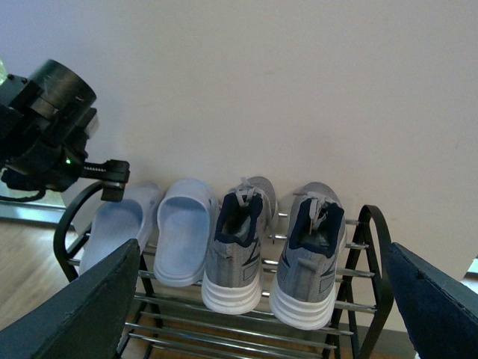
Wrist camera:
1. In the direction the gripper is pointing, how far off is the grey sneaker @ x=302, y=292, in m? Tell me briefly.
That'd be 0.169 m.
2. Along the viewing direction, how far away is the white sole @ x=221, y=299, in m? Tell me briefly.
Somewhere near 0.387 m.
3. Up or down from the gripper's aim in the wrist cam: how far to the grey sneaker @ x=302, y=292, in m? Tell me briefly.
Roughly 0.224 m down.
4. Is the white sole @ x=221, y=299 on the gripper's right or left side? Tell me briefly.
left
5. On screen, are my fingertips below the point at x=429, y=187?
Yes.
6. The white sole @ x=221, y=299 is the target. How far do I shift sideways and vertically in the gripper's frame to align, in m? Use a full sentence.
It's 0.032 m left and 0.256 m down in the gripper's frame.
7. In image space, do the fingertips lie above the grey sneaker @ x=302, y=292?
Yes.
